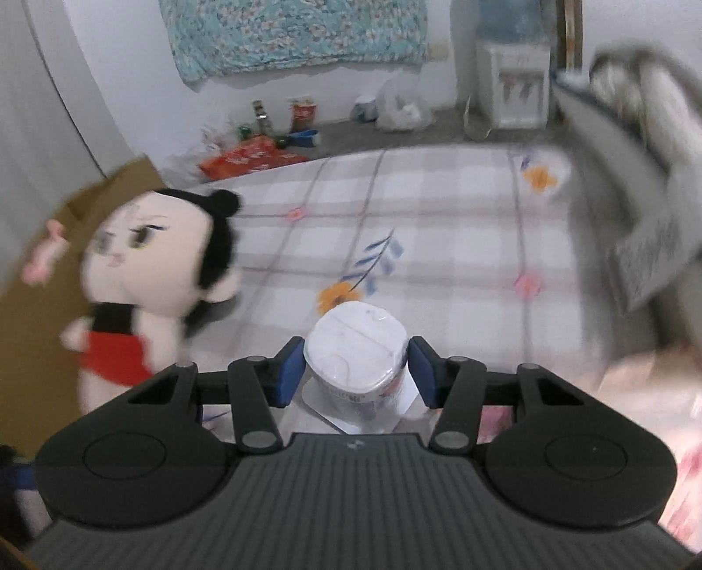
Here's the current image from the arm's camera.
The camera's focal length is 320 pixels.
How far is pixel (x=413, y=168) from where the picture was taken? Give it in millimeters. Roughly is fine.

343 millimetres

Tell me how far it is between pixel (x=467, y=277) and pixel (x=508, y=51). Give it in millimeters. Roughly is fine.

1219 millimetres

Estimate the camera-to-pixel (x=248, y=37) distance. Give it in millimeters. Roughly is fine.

1211 millimetres

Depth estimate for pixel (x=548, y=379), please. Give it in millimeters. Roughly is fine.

75 millimetres

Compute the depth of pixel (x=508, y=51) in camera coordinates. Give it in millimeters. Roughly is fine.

968 millimetres

